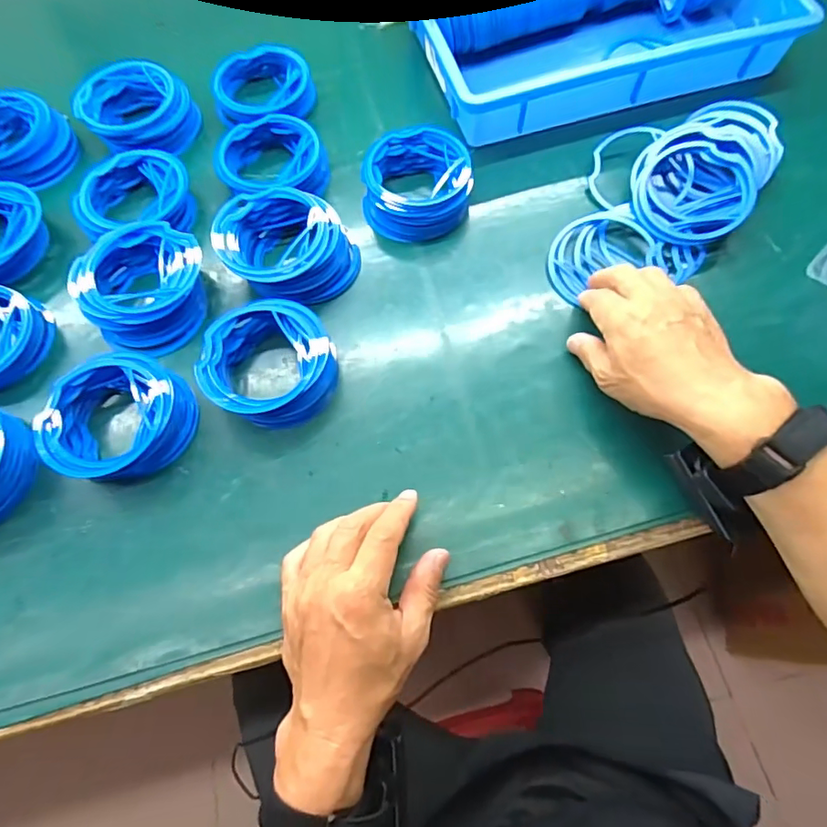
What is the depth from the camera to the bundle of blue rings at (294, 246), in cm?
46.3
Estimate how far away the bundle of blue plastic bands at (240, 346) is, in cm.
42.6
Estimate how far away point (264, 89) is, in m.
0.525
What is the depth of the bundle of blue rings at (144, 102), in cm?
53.4
